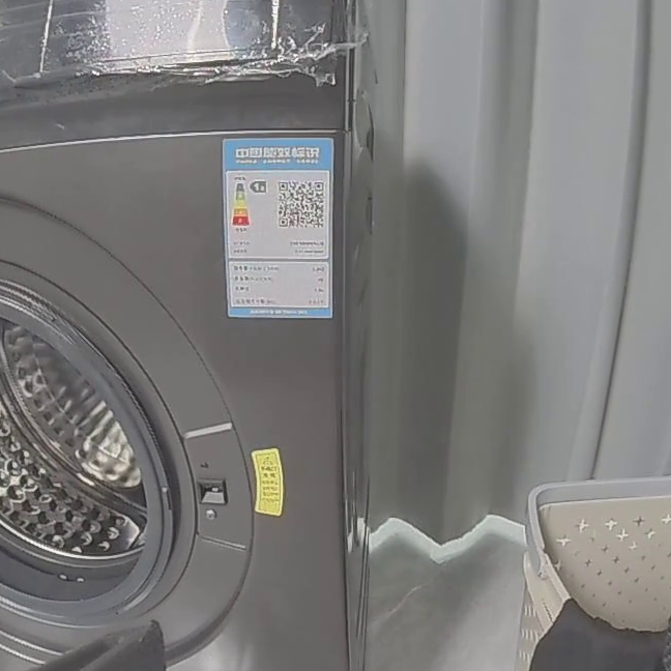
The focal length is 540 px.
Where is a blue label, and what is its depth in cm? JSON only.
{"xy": [281, 231], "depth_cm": 31.7}
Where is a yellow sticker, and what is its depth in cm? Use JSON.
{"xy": [267, 476], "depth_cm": 37.2}
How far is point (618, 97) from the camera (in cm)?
77.4
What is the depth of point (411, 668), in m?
0.756
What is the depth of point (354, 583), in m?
0.440
